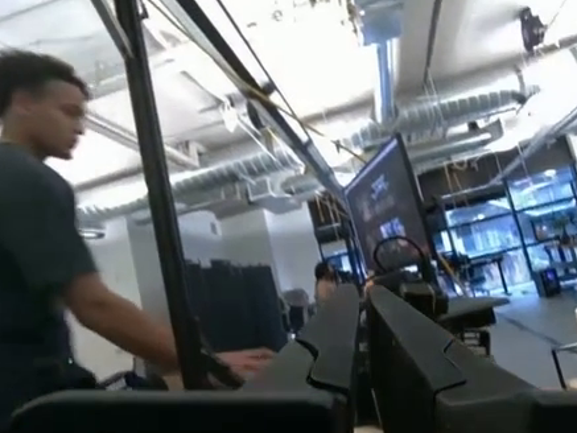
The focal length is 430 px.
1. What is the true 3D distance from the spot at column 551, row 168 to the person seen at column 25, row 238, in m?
Best guess: 5.73 m.
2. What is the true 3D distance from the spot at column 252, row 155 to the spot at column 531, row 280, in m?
Best guess: 3.69 m.
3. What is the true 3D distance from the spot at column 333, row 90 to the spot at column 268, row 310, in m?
Best guess: 2.74 m.
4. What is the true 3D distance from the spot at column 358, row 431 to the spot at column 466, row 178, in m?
Best guess: 5.12 m.
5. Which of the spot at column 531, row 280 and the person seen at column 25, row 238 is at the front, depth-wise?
Should be the person seen at column 25, row 238.
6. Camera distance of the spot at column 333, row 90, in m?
4.19 m from the camera.
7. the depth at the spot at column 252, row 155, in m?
About 5.08 m from the camera.
